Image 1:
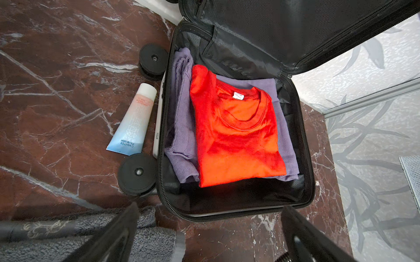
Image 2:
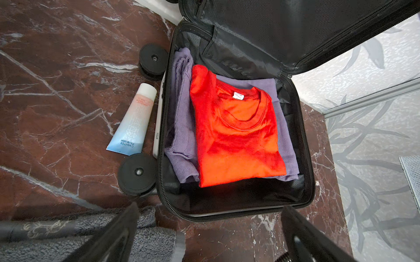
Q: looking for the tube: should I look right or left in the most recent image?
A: left
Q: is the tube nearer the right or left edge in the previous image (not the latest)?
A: left
